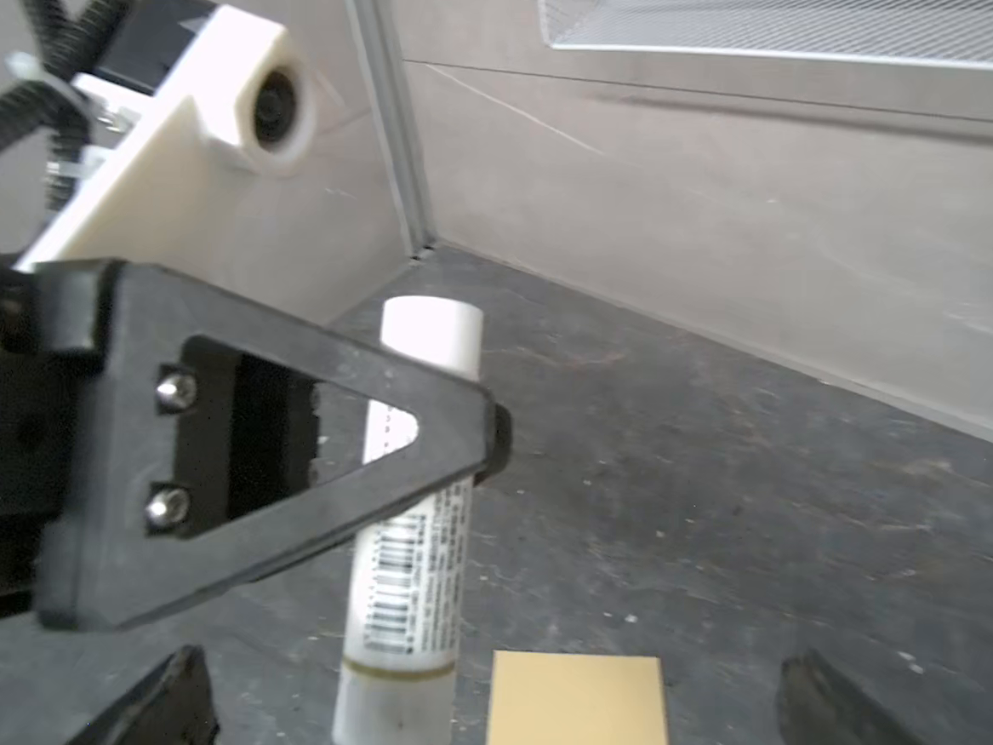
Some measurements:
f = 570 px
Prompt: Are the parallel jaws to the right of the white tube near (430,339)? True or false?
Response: true

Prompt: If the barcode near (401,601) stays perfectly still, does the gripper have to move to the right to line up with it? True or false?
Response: false

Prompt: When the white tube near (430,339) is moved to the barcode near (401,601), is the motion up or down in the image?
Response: down

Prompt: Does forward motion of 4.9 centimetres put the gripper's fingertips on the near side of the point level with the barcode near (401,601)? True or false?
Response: false

